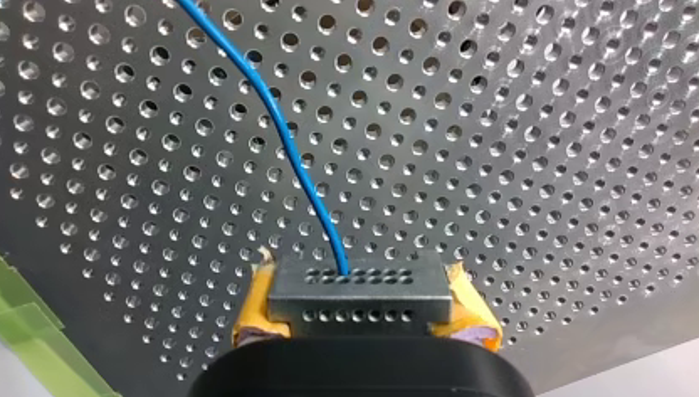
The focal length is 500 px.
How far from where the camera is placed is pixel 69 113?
25.9 centimetres

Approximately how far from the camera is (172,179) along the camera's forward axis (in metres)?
0.281

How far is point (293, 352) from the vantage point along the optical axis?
0.076 metres

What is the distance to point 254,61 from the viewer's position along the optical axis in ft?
0.844

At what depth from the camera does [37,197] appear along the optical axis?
279 mm

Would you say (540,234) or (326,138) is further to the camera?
(540,234)

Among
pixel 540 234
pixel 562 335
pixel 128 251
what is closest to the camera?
pixel 128 251

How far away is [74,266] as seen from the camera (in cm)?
30.2

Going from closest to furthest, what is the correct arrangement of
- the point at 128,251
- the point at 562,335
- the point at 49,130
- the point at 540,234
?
1. the point at 49,130
2. the point at 128,251
3. the point at 540,234
4. the point at 562,335

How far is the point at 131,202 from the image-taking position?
0.943ft

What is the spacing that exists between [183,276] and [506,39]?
0.753 ft

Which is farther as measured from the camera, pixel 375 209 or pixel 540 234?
pixel 540 234

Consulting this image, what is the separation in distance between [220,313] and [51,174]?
0.422ft

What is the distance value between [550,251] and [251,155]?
0.198 m

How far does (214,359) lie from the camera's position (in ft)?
1.136

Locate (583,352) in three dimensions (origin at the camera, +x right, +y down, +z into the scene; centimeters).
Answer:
(17.4, 11.4, 37.4)

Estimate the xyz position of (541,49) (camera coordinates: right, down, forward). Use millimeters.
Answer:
(99, -76, 263)

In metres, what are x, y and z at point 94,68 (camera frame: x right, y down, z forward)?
(-0.124, -0.063, 0.250)

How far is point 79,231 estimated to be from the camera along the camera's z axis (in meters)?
0.291

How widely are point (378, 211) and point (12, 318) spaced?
240 mm

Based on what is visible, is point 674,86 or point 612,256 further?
point 612,256

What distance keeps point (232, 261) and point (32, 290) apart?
123 millimetres

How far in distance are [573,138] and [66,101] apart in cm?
27.1
